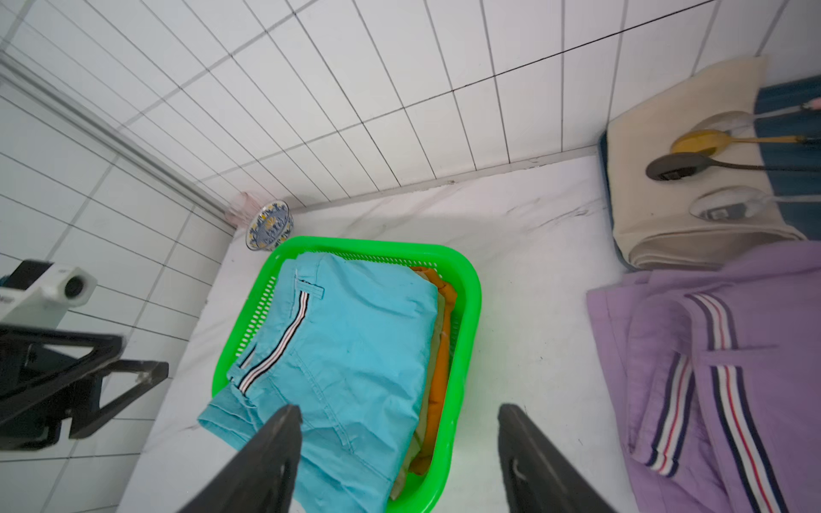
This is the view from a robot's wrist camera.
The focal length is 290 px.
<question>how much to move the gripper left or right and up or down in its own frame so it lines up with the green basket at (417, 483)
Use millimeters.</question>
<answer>The in-plane displacement from the gripper axis to the green basket at (417, 483) amounts to 13 millimeters to the right and 217 millimeters down.</answer>
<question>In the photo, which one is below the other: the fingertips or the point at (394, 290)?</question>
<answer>In the photo, the fingertips are below the point at (394, 290).</answer>
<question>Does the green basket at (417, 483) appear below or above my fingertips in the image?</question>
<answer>The green basket at (417, 483) appears below the fingertips in the image.</answer>
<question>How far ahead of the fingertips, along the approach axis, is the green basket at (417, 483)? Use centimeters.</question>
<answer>9.3 centimeters or so.</answer>
